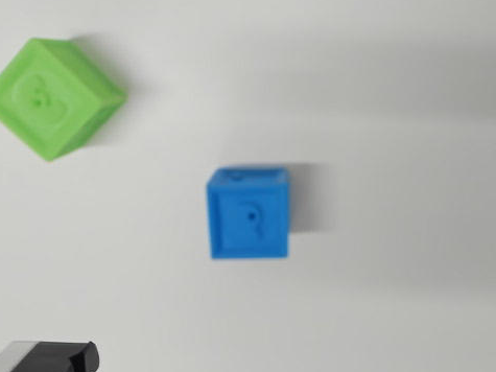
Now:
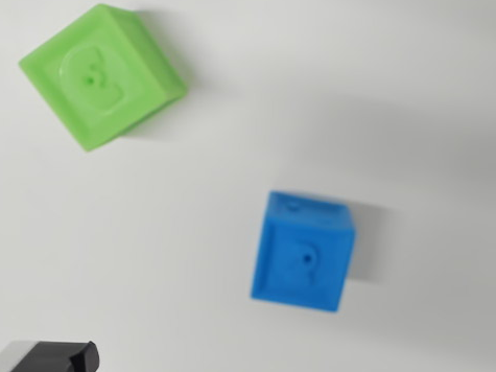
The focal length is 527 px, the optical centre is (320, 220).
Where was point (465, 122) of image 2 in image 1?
[368, 75]
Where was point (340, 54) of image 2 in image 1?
[248, 39]
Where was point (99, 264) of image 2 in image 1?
[88, 261]
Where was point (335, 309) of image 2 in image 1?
[287, 254]
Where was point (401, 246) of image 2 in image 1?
[340, 193]
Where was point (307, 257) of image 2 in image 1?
[251, 214]
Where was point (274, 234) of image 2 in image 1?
[219, 200]
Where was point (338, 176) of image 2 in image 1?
[271, 143]
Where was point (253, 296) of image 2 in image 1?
[213, 257]
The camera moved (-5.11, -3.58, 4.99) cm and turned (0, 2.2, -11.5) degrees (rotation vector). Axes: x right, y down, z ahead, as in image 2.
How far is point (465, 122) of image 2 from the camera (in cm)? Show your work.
Match in image 1: (368, 75)
Lens distortion: small
Without the rotation = (368, 75) rotated by (0, -2.2, 11.5) degrees = (376, 86)
Parallax in x = 376 - 465 = -89 px
Pixels from centre = 376 - 320 = 56 px
Depth = (focal length · move right - pixels from centre · move ahead) / parallax = (527 · (-5.11) - 56 · 4.99) / (-89) = (-2692.97 - 279.44) / (-89) = -2972.41 / (-89) = 33.4 cm
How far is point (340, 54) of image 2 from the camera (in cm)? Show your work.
Match in image 1: (248, 39)
Lens distortion: small
Without the rotation = (248, 39) rotated by (0, -2.2, 11.5) degrees = (265, 25)
Parallax in x = 265 - 340 = -75 px
Pixels from centre = 265 - 320 = -55 px
Depth = (focal length · move right - pixels from centre · move ahead) / parallax = (527 · (-5.11) - (-55) · 4.99) / (-75) = (-2692.97 - (-274.45)) / (-75) = -2418.52 / (-75) = 32.2 cm
